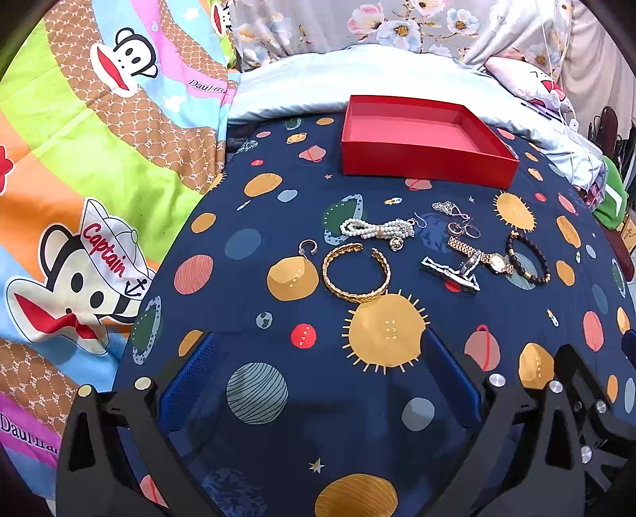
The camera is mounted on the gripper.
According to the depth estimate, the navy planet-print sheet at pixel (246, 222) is 26.7 cm from the camera.
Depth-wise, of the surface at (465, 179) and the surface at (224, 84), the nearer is the surface at (465, 179).
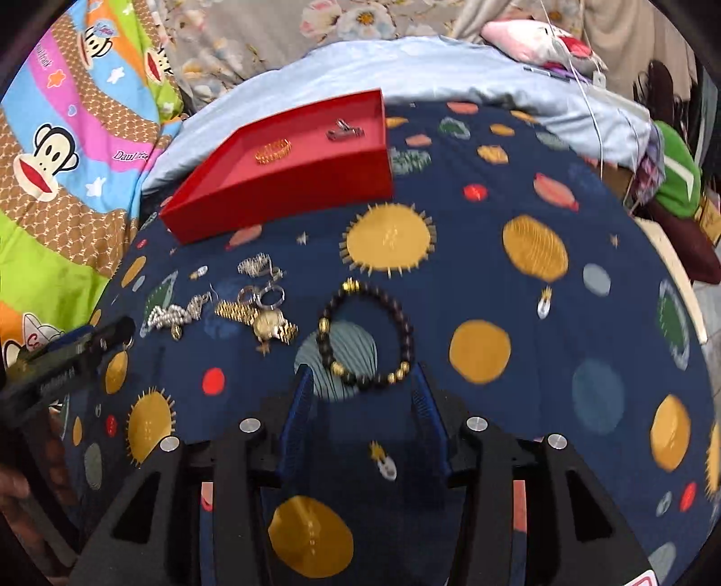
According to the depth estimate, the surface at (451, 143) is 26.8 cm from the camera.
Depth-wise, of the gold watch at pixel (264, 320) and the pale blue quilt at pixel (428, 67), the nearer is the gold watch.
